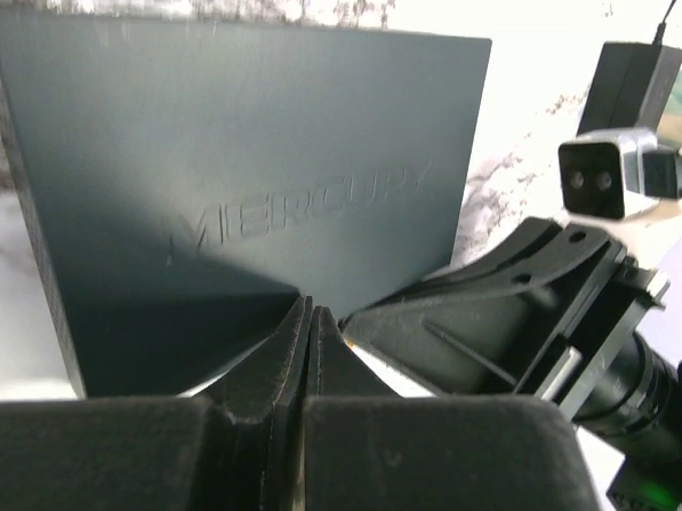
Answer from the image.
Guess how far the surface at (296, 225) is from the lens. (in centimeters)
13.7 cm
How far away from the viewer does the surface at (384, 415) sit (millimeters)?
33 mm
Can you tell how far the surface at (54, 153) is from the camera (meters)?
0.085 m
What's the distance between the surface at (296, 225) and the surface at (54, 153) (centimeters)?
6.7 cm
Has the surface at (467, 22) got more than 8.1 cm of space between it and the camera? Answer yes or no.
Yes
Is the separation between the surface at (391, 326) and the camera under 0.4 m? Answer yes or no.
Yes
